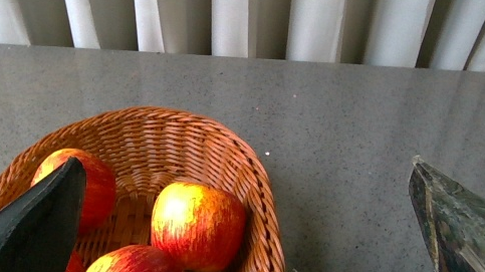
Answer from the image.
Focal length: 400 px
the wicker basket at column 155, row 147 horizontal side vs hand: left
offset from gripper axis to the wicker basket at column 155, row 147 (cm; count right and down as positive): -6.4, 20.0
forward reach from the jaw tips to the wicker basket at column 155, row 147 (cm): 26.4
